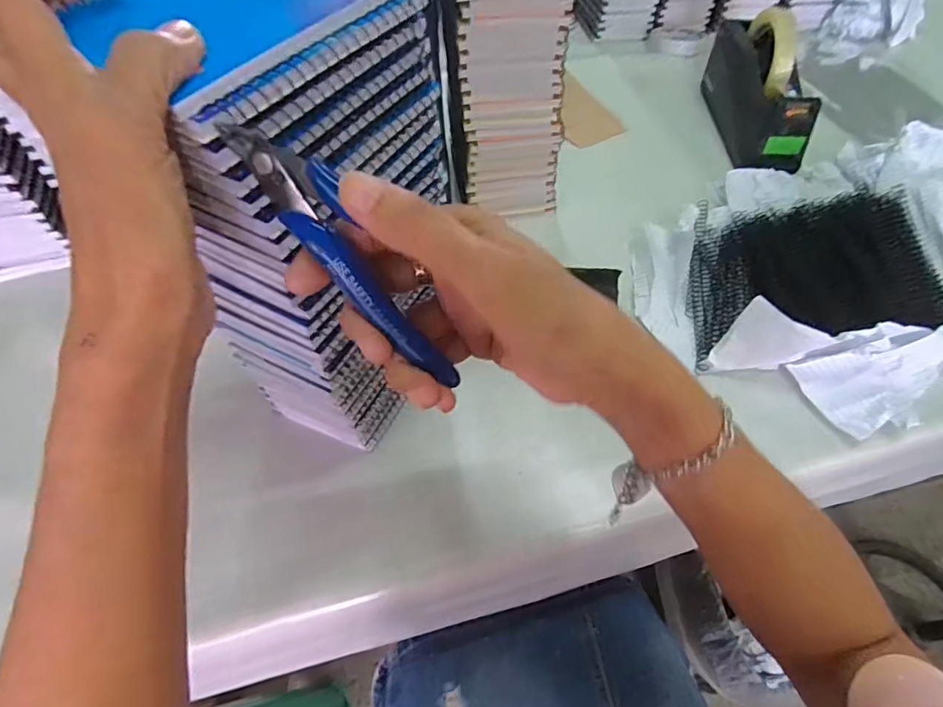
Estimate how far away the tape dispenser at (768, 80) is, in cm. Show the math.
Opposite edges: (773, 6), (773, 170)
True span ≈ 20.2 cm
Span in pixels = 170 - 6 = 164 px
Focal length ≈ 510 px
Distance = focal length * true span / span in pixels = 510 * 20.2 / 164 = 62.8 cm
